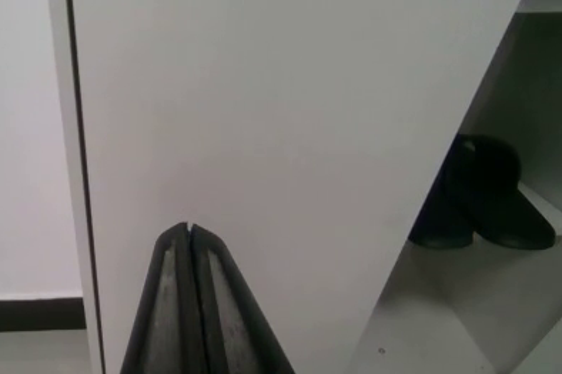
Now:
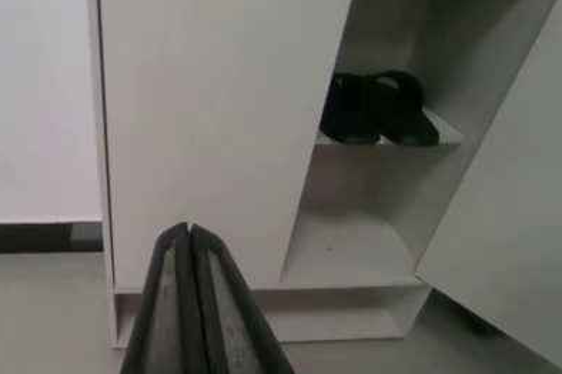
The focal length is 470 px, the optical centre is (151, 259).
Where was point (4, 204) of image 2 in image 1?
out of view
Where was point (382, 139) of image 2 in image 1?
[476, 239]
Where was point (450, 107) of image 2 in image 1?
[560, 185]
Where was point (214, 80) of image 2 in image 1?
[251, 192]
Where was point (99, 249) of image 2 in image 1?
[90, 328]
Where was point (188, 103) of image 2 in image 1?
[211, 222]
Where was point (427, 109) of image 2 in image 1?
[524, 186]
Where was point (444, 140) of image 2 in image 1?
[555, 233]
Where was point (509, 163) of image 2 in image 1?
out of view
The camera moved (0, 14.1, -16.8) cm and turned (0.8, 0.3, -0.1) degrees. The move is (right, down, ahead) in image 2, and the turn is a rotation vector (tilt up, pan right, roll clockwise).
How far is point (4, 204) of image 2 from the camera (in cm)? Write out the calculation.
In image 1: out of view, so can't triangulate
Depth by eye ≈ 86.4 cm
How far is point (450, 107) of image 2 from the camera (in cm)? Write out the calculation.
In image 1: (560, 185)
Lens distortion: small
With the camera's turn undone = (560, 185) rotated by (-0.8, -0.3, 0.1) degrees = (555, 193)
Parallax in x = 555 - 450 = 105 px
Pixels from centre = 555 - 151 = 404 px
Depth = (focal length × move right - pixels from centre × move ahead) / parallax = (470 × 0 - 404 × (-16.8)) / 105 = (0 - (-6787.2)) / 105 = 6787.2 / 105 = 64.6 cm
